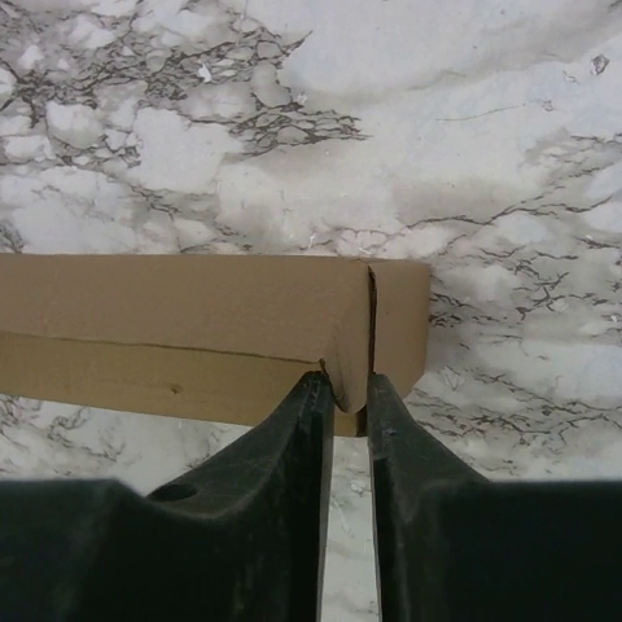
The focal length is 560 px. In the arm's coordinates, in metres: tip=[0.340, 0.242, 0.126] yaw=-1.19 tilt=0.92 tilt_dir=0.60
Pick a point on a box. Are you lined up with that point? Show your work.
Box: at (180, 336)
Where the gripper would land if lowered straight down: (411, 365)
Error right in the picture ≈ -0.042 m
Error up in the picture ≈ 0.014 m
Picture right, in the arm's axes = (cos(yaw), sin(yaw)) = (cos(-1.19), sin(-1.19)) = (0.372, -0.928)
Picture up, in the arm's axes = (-sin(yaw), cos(yaw)) = (0.928, 0.372)
Move = error right × picture right + error up × picture up = -0.042 × (0.372, -0.928) + 0.014 × (0.928, 0.372) = (-0.003, 0.044) m
Goal = tip + move = (0.340, 0.242) + (-0.003, 0.044) = (0.337, 0.286) m
Length of the move = √((-0.003)² + 0.044²) = 0.044 m
Lined up (within 0.02 m)? 0.044 ≥ 0.02, so no
